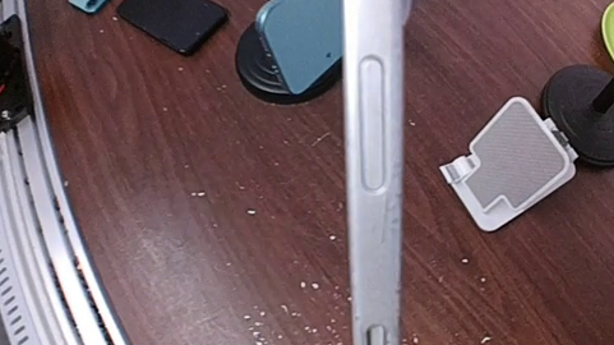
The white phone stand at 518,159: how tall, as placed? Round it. Around 10 centimeters
